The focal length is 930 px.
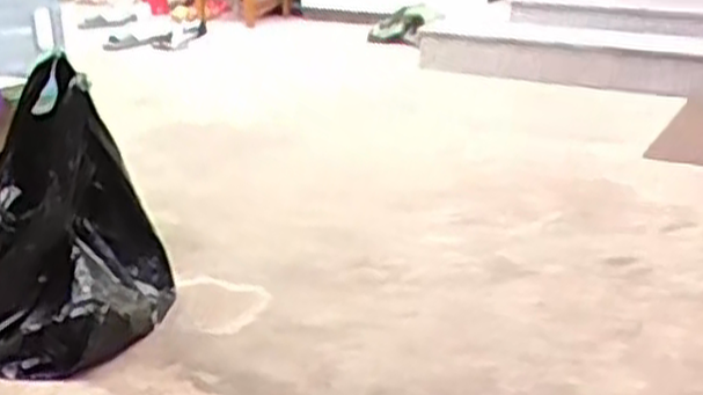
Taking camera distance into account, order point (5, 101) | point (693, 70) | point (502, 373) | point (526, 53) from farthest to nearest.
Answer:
1. point (526, 53)
2. point (693, 70)
3. point (5, 101)
4. point (502, 373)

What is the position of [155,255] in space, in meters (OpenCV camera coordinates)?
(-0.425, 0.126, 2.002)

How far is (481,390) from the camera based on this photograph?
159.4 cm

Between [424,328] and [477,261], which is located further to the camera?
[477,261]

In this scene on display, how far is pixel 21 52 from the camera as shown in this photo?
7.205 feet

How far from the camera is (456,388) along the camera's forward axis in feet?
5.185

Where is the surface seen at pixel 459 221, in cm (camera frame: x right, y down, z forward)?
(23.7, 5.4, 204.3)

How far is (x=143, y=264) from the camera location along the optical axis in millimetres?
1968

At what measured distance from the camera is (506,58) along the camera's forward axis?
2862 mm

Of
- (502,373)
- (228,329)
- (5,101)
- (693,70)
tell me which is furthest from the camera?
(693,70)

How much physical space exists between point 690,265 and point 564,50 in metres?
1.040

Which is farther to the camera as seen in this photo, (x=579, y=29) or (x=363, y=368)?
(x=579, y=29)

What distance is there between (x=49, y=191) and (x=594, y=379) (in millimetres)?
1066

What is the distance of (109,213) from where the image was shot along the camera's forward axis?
191.4 centimetres

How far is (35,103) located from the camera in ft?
6.193

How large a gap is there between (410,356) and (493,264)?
1.501ft

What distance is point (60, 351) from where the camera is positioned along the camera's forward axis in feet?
5.533

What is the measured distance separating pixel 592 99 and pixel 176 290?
54.92 inches

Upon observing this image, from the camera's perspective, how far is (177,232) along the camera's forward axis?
7.465ft

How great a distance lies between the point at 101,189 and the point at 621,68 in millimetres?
1556

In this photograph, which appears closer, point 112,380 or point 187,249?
point 112,380

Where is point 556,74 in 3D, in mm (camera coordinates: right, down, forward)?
(638, -382, 2903)

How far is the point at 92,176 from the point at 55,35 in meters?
0.619
